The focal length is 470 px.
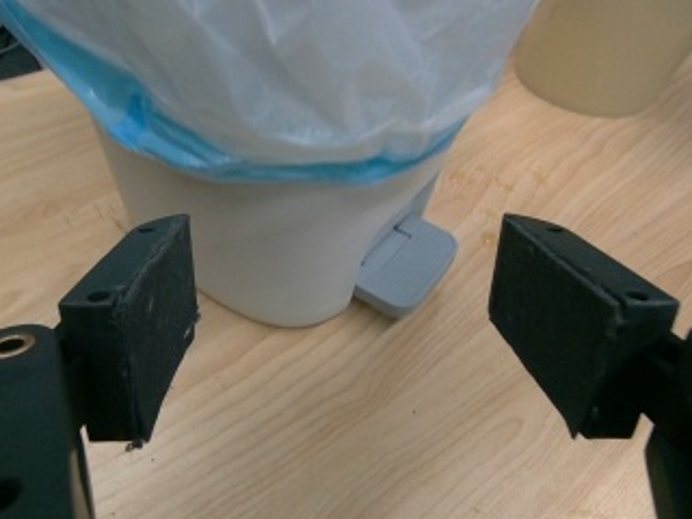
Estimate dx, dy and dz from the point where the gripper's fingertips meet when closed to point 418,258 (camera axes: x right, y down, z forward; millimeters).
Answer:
(39, -3, 164)

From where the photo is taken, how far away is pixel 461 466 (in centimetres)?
23.3

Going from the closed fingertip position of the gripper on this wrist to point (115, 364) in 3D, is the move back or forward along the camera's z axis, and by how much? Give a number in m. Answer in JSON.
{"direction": "back", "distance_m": 0.039}

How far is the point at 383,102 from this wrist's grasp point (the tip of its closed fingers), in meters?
0.060

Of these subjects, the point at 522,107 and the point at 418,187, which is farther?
the point at 522,107

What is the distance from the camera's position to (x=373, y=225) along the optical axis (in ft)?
0.723

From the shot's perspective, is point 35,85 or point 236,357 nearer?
point 236,357

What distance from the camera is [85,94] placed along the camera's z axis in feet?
0.502

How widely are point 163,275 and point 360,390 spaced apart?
18.2 centimetres

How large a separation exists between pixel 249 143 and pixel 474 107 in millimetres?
87

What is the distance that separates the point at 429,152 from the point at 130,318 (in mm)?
135

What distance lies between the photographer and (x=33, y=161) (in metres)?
0.338

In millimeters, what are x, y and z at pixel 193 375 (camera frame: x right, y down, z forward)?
(-82, 62, 246)

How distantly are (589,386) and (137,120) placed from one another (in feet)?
0.490

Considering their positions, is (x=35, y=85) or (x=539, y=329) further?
(x=35, y=85)

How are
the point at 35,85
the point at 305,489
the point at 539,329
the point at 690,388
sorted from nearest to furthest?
the point at 690,388, the point at 539,329, the point at 305,489, the point at 35,85

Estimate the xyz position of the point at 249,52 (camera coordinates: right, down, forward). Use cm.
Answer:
(-2.5, -5.4, 12.1)

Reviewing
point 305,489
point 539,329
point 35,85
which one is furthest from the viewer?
point 35,85

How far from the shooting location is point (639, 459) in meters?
0.246

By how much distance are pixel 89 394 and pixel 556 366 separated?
83 mm

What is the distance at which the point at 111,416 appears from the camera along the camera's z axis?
7.6 cm

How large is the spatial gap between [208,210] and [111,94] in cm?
6.3

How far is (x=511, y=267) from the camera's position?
0.105 metres

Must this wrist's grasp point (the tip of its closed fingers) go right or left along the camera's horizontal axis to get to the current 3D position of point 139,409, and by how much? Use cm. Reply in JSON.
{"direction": "left", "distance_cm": 3.7}

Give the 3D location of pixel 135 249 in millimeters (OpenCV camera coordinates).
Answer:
(-41, -2, 88)

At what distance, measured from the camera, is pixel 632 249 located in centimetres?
34.5

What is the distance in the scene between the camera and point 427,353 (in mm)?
271
